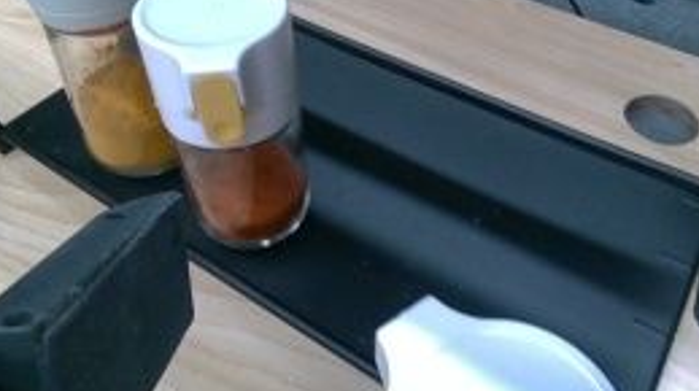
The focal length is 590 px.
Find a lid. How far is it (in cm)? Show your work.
Position in the image: (211, 14)
Opposite edges: (149, 70), (293, 46)
Apparent size = sqrt((293 - 149)^2 + (70 - 46)^2) = 146 px
Real size ≈ 5.5 cm
Distance from the camera = focal length * real size / apparent size = 590 * 5.5 / 146 = 22.2 cm
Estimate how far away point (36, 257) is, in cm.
31.8
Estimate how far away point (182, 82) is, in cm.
21.2
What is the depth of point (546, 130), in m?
0.37
